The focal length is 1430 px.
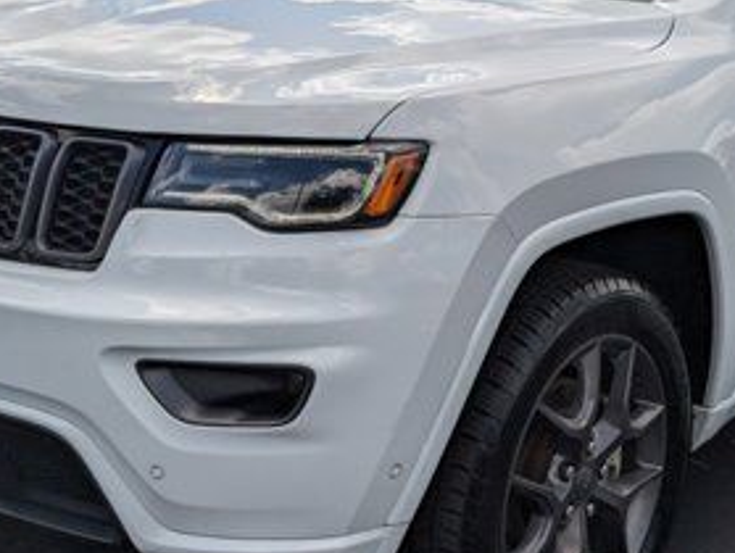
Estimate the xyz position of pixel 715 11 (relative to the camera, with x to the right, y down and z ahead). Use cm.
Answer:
(76, -58, 308)

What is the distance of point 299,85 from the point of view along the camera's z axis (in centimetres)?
238

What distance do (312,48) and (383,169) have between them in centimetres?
34

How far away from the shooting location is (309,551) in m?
2.36

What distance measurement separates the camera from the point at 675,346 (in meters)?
2.91

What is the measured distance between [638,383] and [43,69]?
1.33 meters

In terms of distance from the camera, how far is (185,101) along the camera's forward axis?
2.35m

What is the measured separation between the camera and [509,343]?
101 inches

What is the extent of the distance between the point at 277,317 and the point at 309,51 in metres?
0.53

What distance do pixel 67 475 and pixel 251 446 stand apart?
349 millimetres

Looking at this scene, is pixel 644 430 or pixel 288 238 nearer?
pixel 288 238

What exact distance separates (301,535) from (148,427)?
0.31 m

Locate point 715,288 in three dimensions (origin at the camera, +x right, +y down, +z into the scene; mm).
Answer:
(745, 25, 3027)

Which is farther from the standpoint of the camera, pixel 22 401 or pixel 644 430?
pixel 644 430

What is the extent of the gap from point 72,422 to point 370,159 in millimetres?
645

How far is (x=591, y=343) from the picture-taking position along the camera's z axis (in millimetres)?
2696

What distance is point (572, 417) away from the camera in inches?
111

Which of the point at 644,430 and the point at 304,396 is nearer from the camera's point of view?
the point at 304,396

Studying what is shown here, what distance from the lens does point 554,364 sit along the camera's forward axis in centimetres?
261

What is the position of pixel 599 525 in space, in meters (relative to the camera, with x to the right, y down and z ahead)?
(0.48, 0.51, 2.95)

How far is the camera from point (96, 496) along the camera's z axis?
2.42m
